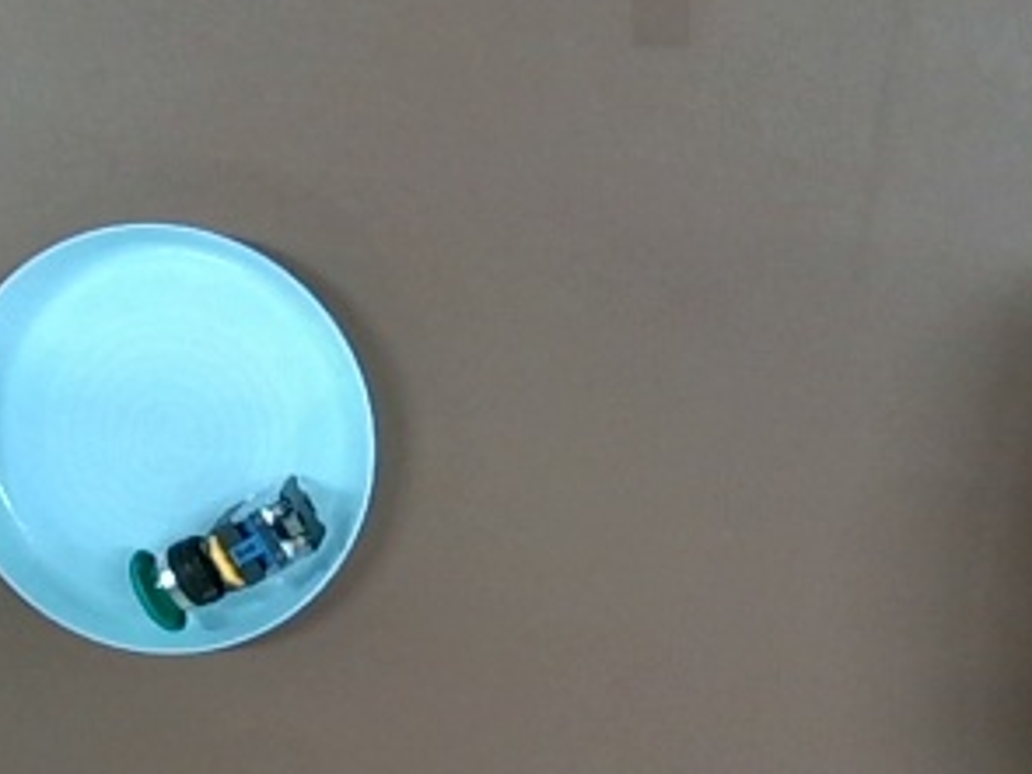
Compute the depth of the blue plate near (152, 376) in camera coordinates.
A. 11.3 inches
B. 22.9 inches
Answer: B. 22.9 inches
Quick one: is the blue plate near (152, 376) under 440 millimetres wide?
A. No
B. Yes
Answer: B. Yes
